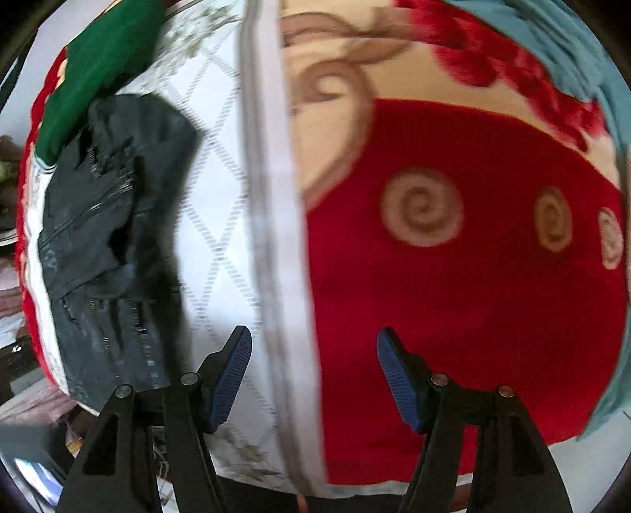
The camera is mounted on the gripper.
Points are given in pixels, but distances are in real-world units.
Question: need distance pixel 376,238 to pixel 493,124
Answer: ~6.5 in.

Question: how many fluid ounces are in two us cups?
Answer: two us cups is 16 us fluid ounces.

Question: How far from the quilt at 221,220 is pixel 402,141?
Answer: ~6.7 in.

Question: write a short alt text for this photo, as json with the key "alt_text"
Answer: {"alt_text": "two black gripper jaws above a bed with colourful covers and a dark jacket lying on the left"}

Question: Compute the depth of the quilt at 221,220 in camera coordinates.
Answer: ~8.0 in.

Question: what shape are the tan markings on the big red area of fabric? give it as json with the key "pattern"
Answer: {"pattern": "spirals"}

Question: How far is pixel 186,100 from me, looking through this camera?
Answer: ~7.6 in.

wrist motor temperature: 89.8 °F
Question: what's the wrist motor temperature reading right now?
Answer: 89.8 °F

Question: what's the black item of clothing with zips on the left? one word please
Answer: jacket

